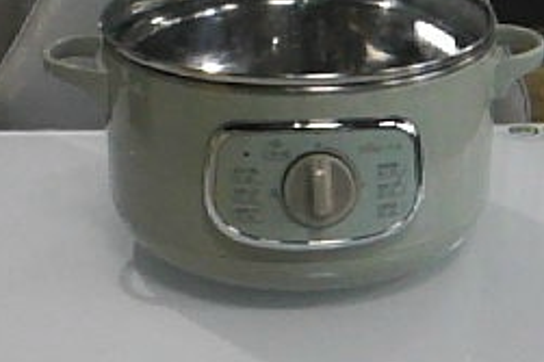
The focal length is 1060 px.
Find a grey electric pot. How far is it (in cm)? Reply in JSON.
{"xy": [298, 100], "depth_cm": 56.3}
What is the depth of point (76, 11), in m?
0.957
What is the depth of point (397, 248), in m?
0.618
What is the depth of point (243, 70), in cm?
58.0
